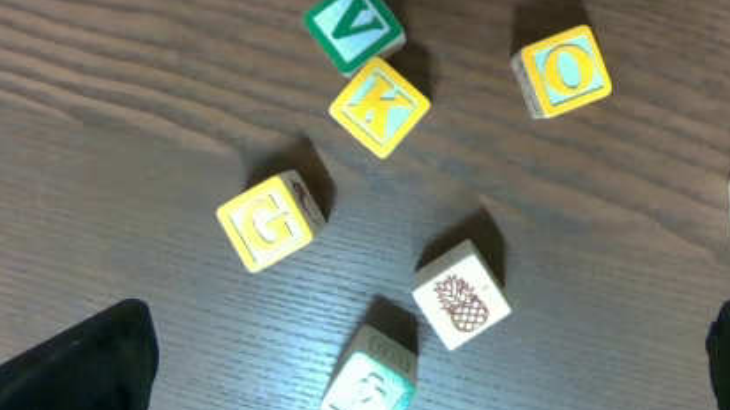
depth from camera for the pineapple-faced cube seen at 460,296
(1) 490 millimetres (2) 228 millimetres
=> (2)
Determine the physical width of the yellow cube seen at 380,105.
(1) 17 millimetres (2) 10 millimetres (3) 30 millimetres (4) 52 millimetres
=> (3)
How far away from the viewer does the yellow cube seen at 380,105 sit?
(1) 228 millimetres (2) 149 millimetres (3) 98 millimetres (4) 346 millimetres
=> (1)
